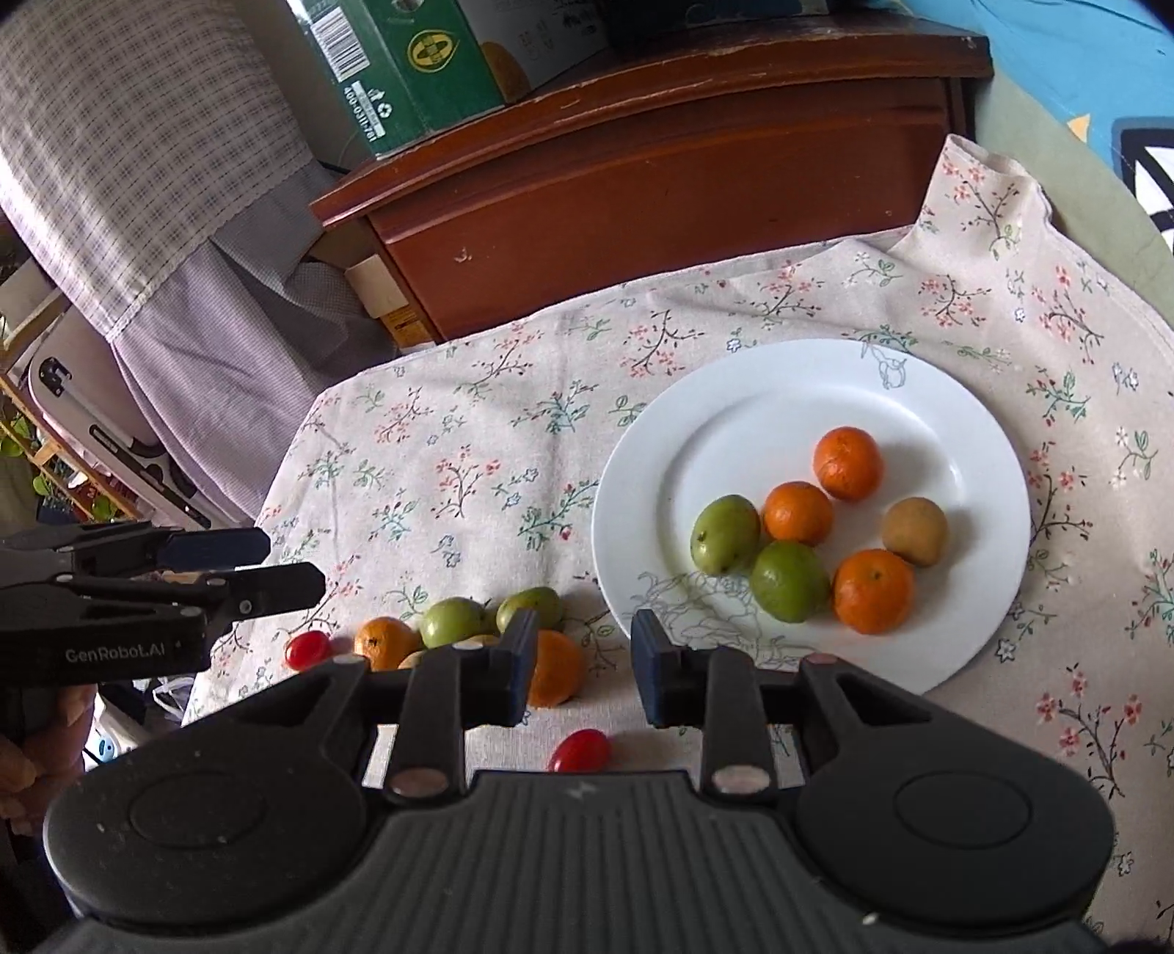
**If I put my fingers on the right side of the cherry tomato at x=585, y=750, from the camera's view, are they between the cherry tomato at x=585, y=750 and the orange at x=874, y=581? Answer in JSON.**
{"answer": "yes"}

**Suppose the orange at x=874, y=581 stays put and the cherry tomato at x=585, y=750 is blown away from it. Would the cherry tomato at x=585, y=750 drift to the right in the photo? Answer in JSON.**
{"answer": "no"}

